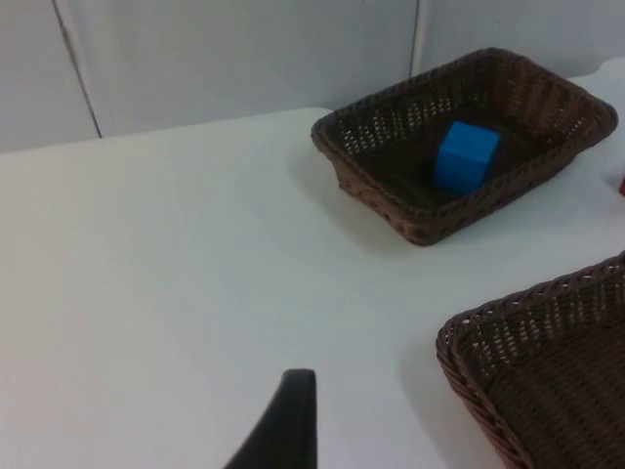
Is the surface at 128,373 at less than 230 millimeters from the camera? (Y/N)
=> N
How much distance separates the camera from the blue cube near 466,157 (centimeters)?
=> Somewhere near 59.1 centimeters.
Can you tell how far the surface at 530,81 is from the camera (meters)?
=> Around 0.698 meters.
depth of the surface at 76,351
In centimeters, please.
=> It's roughly 52.4 centimeters from the lens.
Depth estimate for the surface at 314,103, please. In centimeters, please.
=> Somewhere near 77.2 centimeters.
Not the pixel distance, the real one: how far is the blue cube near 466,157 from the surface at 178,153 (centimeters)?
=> I get 33.7 centimeters.
